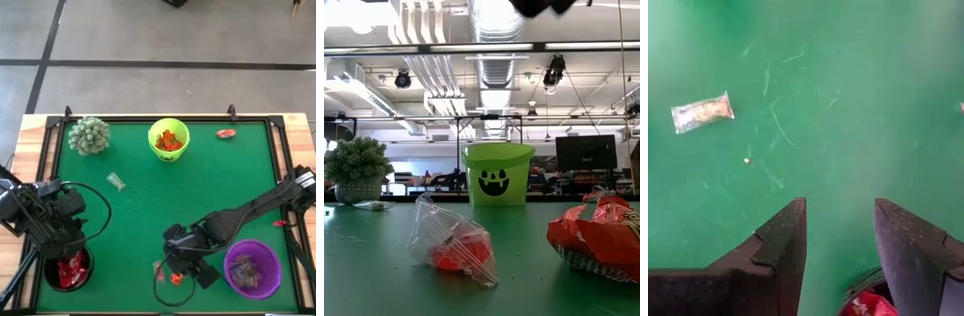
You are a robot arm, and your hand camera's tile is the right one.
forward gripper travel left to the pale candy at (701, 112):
0.271 m
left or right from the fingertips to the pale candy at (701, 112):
left
